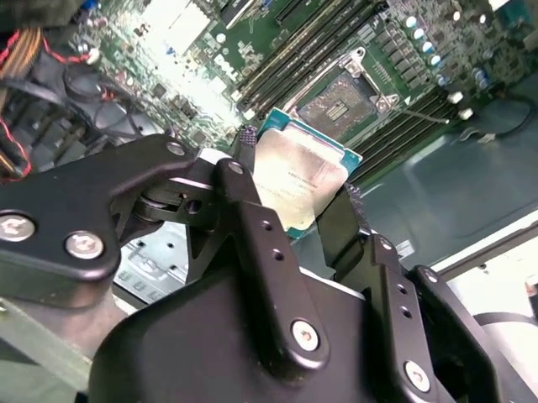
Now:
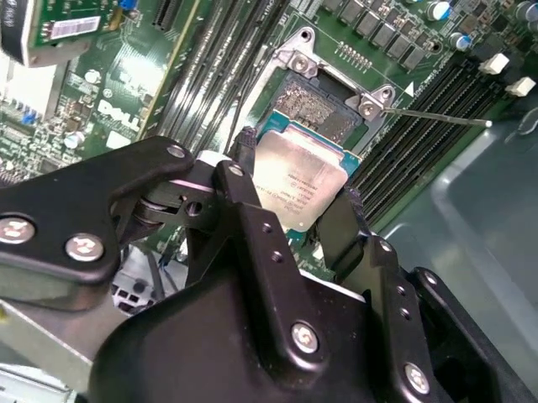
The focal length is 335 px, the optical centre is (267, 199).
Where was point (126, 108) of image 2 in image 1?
[233, 64]
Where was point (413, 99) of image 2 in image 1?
[408, 106]
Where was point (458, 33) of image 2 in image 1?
[440, 75]
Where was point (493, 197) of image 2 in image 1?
[439, 171]
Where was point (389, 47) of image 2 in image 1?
[403, 72]
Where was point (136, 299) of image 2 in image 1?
hidden
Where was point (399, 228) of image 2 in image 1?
[378, 187]
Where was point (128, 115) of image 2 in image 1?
[232, 69]
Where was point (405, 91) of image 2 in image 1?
[405, 100]
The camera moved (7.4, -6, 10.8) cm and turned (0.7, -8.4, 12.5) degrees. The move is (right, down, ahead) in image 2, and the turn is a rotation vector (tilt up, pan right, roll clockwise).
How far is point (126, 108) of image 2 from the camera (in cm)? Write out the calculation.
Match in image 1: (233, 64)
Lens distortion: small
Without the rotation = (233, 64) rotated by (-0.7, 8.4, -12.5) degrees = (254, 75)
Disparity in x = 254 - 126 = 128 px
Pixels from centre = 254 - 267 = -13 px
Depth = (focal length * move right - pixels from centre * move ahead) / disparity = (335 * 7.4 - (-13) * 10.8) / 128 = (2479 - (-140.4)) / 128 = 2619.4 / 128 = 20.5 cm
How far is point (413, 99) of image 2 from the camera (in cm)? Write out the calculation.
Match in image 1: (408, 106)
Lens distortion: small
Without the rotation = (408, 106) rotated by (-0.7, 8.4, -12.5) degrees = (443, 68)
Disparity in y = 68 - 99 = -31 px
Pixels from centre = 68 - 199 = -131 px
Depth = (focal length * move down - pixels from centre * move ahead) / disparity = (335 * (-6) - (-131) * 10.8) / (-31) = (-2010 - (-1414.8)) / (-31) = -595.2 / (-31) = 19.2 cm
